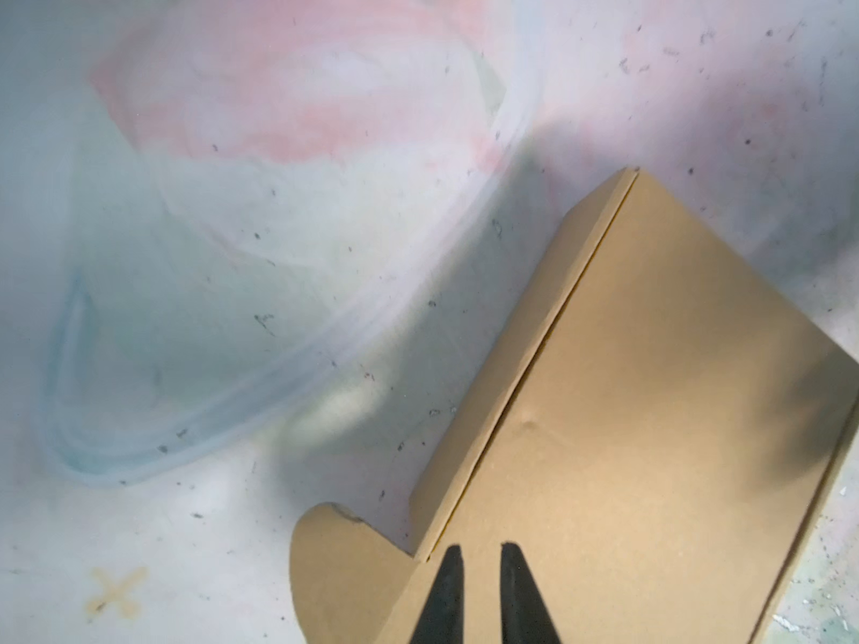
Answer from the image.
Input: What's the distance between the gripper's fingertips and the box seen at column 642, row 448 (meters)? Return JSON.
Output: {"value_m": 0.079}
